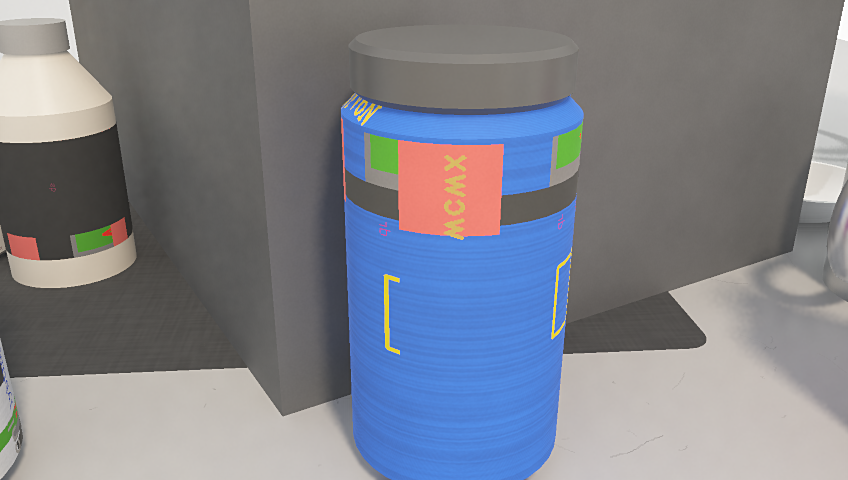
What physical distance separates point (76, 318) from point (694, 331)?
278mm

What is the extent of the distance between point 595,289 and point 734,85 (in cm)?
11.4

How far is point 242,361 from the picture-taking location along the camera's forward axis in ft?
1.018

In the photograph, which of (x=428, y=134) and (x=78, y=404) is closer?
(x=428, y=134)

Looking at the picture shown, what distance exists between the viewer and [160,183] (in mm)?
388

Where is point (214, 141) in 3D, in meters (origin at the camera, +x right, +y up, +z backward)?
(-0.079, 0.037, -0.283)

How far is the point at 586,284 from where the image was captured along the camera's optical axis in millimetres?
339

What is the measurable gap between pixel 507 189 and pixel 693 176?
0.191 meters

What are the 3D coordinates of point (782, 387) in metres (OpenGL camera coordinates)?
(0.140, -0.058, -0.295)

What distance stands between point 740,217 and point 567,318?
115mm

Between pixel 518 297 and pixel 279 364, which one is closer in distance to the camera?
pixel 518 297

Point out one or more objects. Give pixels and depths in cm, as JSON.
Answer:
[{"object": "jar", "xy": [459, 245], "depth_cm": 19.8}]

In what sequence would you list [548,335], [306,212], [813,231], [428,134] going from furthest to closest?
[813,231] → [306,212] → [548,335] → [428,134]

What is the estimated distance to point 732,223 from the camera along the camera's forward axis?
1.253ft

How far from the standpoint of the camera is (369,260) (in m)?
0.213

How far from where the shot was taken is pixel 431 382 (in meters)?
0.216

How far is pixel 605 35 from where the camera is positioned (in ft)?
0.972

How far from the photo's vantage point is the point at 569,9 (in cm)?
28.3
